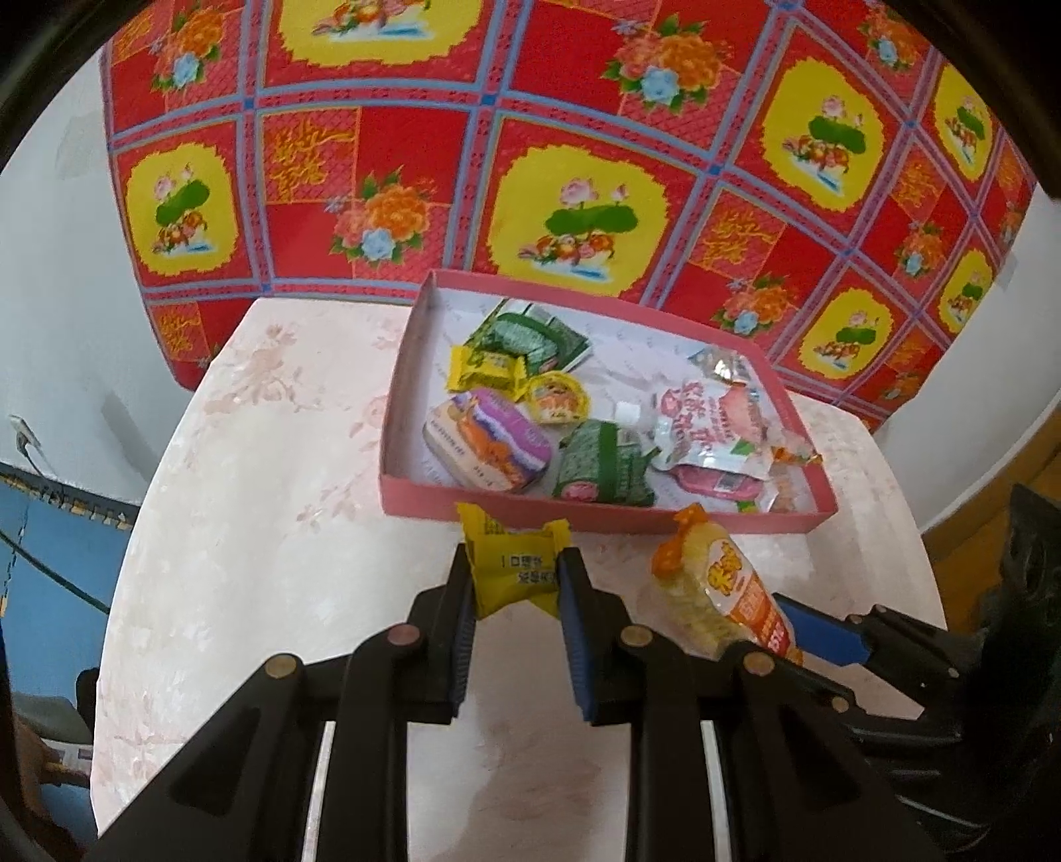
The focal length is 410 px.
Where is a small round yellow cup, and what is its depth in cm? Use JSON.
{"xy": [558, 396], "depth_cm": 22.2}
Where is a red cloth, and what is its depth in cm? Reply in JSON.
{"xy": [597, 133], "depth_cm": 18.3}
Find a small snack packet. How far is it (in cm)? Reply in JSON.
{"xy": [514, 571], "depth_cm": 10.8}
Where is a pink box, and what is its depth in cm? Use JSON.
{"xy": [597, 518], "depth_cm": 18.2}
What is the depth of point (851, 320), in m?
0.274
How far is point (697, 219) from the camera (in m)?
0.227
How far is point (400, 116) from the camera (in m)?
0.168
